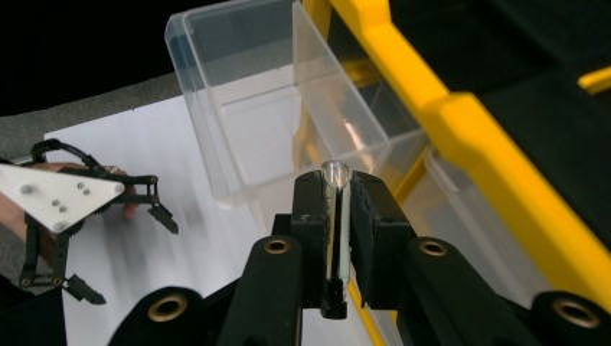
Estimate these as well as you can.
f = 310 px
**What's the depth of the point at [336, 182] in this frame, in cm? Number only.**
9.3

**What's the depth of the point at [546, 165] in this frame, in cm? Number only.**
11.4

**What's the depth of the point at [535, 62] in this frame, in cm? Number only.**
14.9

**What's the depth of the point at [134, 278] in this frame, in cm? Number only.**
38.3

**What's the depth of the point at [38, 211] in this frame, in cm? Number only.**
25.1

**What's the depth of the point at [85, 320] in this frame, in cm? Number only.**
35.8

